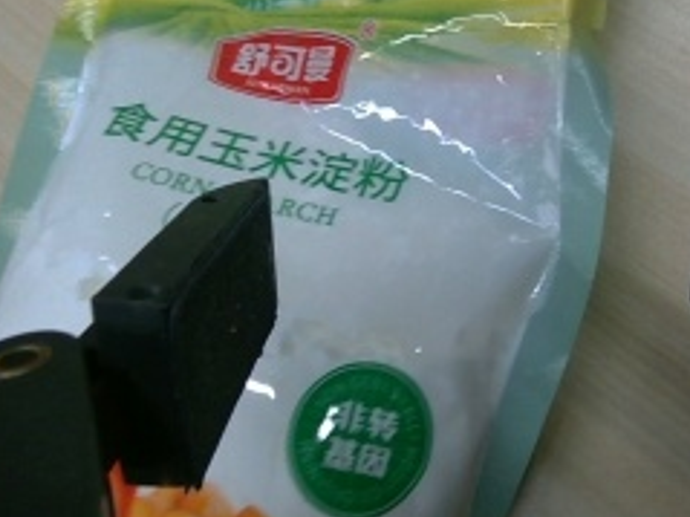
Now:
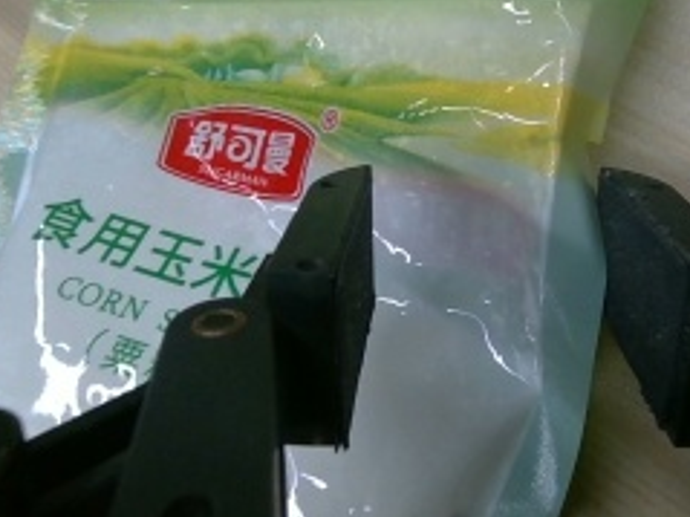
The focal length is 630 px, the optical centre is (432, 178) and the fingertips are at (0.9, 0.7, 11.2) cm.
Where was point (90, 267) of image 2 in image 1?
[159, 155]
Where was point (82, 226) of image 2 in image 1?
[147, 124]
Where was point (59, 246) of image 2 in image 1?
[128, 140]
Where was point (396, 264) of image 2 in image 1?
[429, 146]
